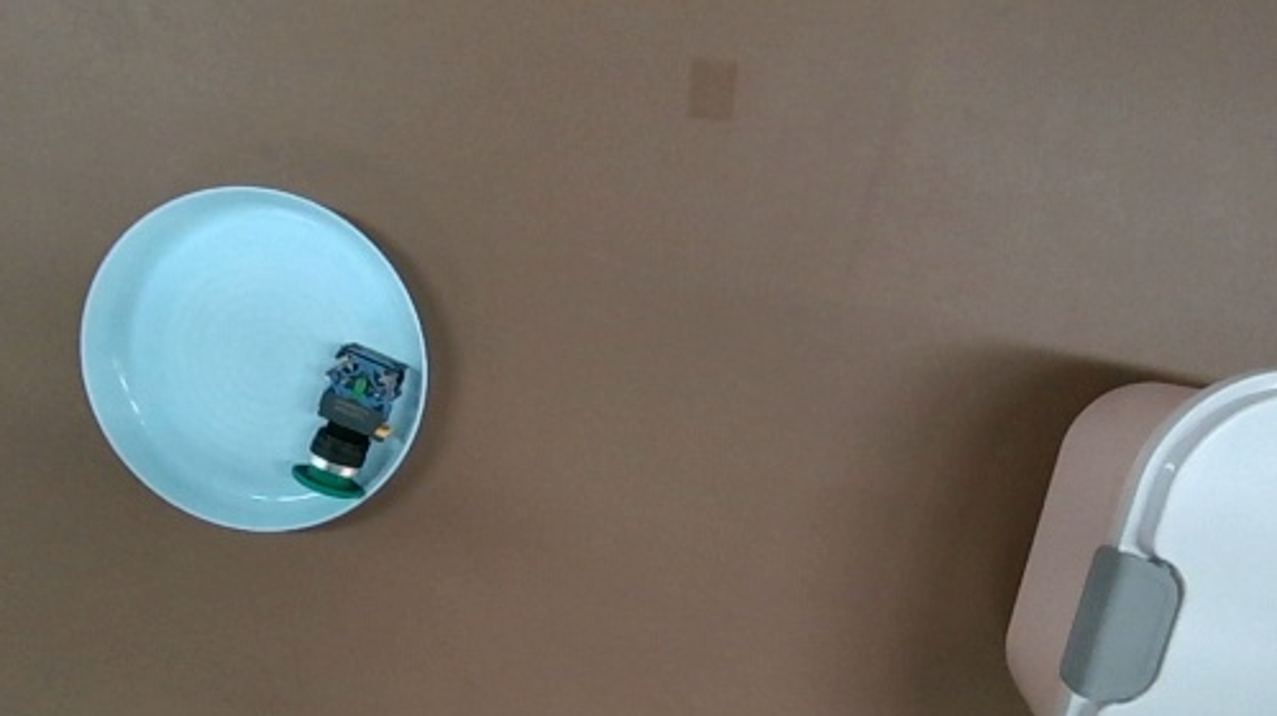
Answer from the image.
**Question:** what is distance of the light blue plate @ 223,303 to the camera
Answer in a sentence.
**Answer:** The camera is separated from the light blue plate @ 223,303 by 53.3 cm.

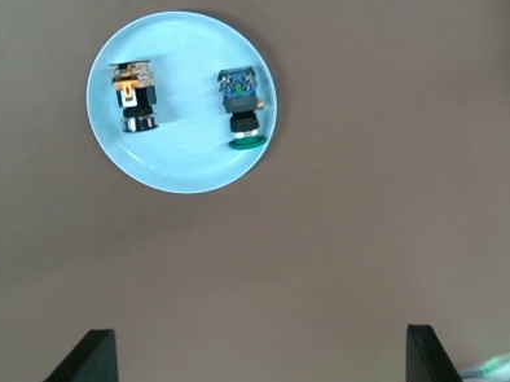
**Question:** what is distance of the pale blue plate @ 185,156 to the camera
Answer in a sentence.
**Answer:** The camera is separated from the pale blue plate @ 185,156 by 52.7 cm.

